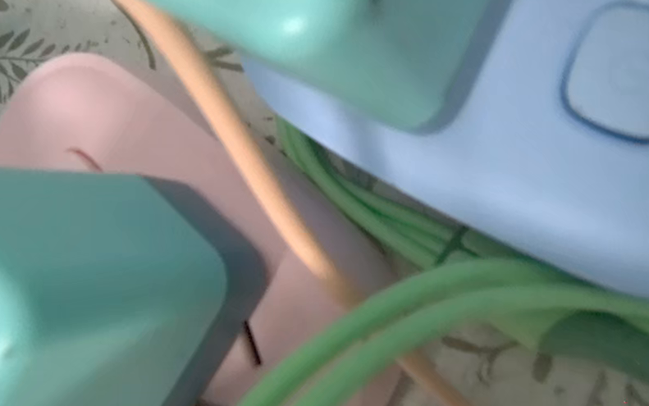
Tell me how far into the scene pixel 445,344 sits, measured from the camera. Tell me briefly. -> Depth: 11.0cm.
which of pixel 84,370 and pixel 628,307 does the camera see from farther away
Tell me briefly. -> I'd go with pixel 628,307.
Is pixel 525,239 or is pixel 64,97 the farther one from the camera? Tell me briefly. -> I think pixel 64,97.
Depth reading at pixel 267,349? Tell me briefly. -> Somewhere near 9.4cm.
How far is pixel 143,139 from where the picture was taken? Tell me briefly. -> 10.4cm, roughly.
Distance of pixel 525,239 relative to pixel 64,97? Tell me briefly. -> About 9.2cm.
